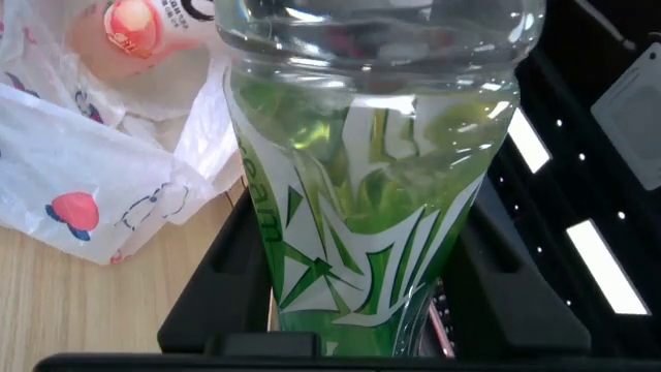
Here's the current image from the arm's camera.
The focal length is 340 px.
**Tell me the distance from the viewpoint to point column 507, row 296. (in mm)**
72 mm

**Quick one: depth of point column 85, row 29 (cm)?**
30.2 cm

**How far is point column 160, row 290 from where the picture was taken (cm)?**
30.6 cm

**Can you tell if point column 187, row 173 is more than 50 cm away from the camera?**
nope

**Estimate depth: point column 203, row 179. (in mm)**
296 mm

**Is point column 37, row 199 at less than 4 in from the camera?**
nope

